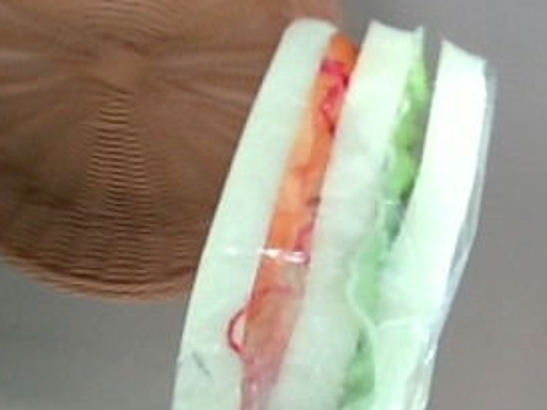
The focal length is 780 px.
At what distance from the camera does the spot at pixel [105, 203] appear? 22.1 inches
Where along the depth axis is the spot at pixel [385, 141], counting from the camera? 5.9 inches
Looking at this photo, what's the depth of the spot at pixel [397, 277]? 5.5 inches
Find the distance between the spot at pixel [71, 403] and the camera. 25.1 inches
depth of the spot at pixel [21, 371] 25.0 inches
What is the Euclidean distance between the spot at pixel [411, 361] and the spot at pixel [385, 141]? 1.7 inches
Let me know the depth of the spot at pixel [411, 361]. 5.3 inches
